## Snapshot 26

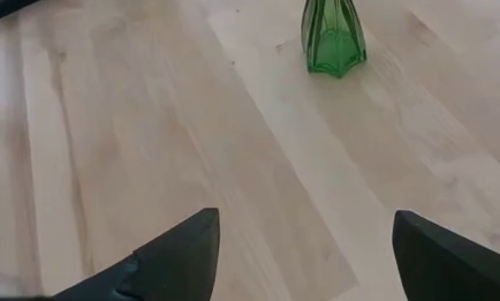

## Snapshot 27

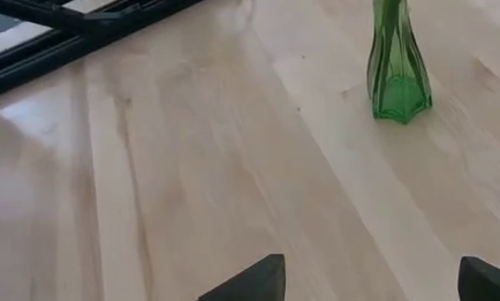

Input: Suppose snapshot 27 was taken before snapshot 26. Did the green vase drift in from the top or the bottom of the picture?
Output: the bottom
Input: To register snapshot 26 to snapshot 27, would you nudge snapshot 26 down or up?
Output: down
